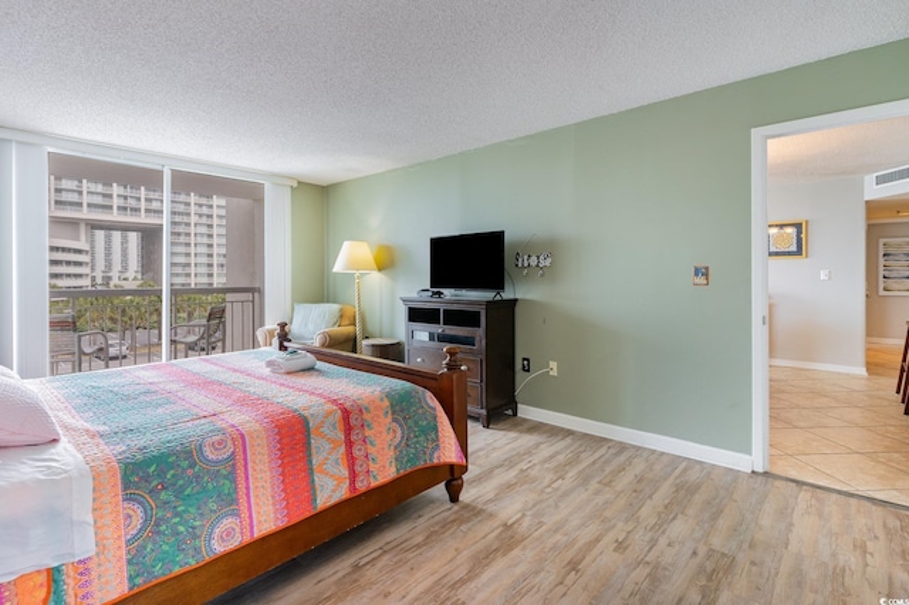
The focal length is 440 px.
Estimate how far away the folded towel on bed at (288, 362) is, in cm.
254.3
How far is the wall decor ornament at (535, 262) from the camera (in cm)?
365.0
